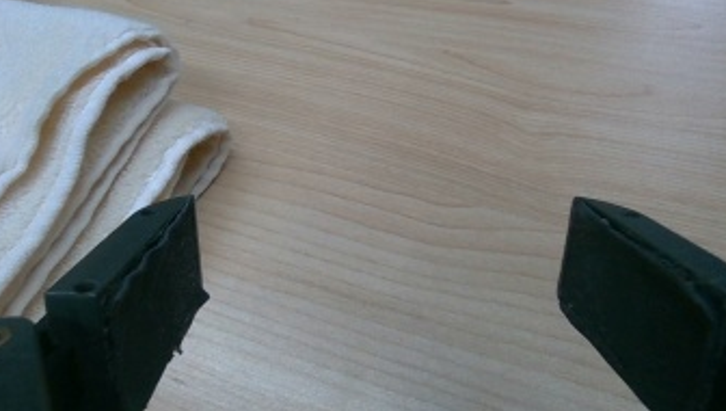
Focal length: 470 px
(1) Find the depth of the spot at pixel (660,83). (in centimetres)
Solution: Somewhere near 22.3 centimetres.
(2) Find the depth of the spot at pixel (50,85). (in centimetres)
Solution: Somewhere near 15.1 centimetres.
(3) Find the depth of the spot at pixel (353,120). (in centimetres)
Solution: Somewhere near 21.3 centimetres.
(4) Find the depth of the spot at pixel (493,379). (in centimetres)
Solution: Somewhere near 14.3 centimetres.
